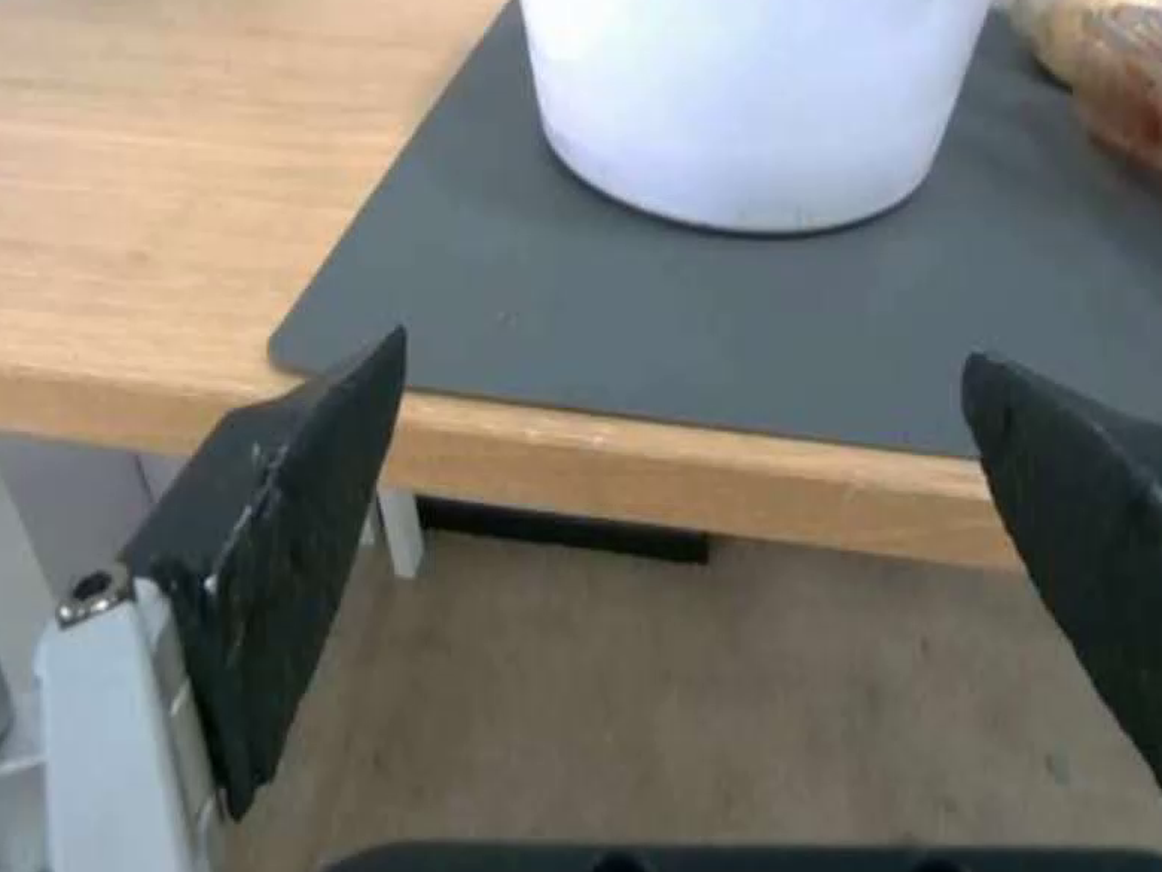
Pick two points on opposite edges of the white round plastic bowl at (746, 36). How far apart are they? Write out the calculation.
True size ~ 18.0 cm
Endpoints: (529, 43), (980, 30)
Size in the image = sqrt((980 - 529)**2 + (43 - 30)**2) = 451 px
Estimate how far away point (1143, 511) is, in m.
0.086
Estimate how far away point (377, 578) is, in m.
1.177
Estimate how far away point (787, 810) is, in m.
0.938
